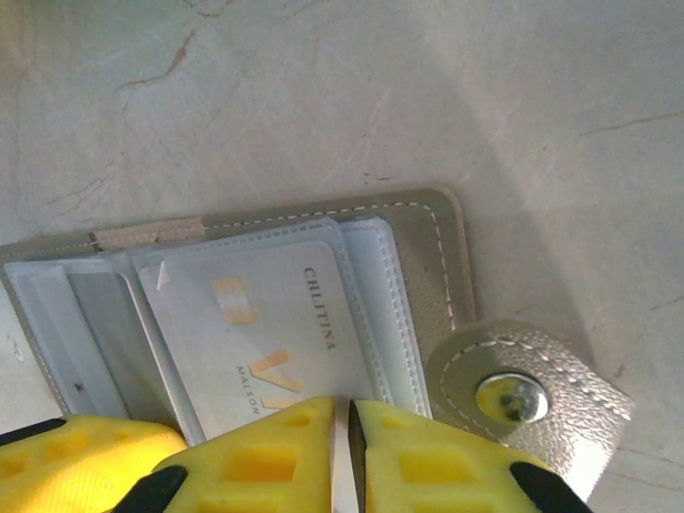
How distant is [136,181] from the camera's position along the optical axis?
0.112m

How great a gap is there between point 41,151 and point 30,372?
107 mm

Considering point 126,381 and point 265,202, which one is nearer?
point 265,202

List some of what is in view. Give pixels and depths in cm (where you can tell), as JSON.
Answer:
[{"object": "desk", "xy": [323, 88], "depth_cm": 8.0}, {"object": "clear sleeve", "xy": [381, 299]}]

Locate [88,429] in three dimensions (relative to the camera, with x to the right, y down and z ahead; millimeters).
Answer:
(-71, 48, 121)

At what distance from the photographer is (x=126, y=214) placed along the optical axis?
0.118 metres

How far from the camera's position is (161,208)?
0.111m

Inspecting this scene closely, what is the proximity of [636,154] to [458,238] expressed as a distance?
0.095ft

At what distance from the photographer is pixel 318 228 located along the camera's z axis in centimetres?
8.2

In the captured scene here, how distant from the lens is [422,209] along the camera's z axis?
3.10 inches

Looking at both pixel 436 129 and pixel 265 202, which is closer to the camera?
pixel 436 129

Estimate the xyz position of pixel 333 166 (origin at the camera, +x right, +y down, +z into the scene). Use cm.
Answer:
(-0.2, -1.8, 8.4)

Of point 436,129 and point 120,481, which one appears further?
point 120,481

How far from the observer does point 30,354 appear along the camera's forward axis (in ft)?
0.580

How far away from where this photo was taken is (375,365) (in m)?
0.086

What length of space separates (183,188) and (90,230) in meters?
0.044

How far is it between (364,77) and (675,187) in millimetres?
50

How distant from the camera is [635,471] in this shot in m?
0.078
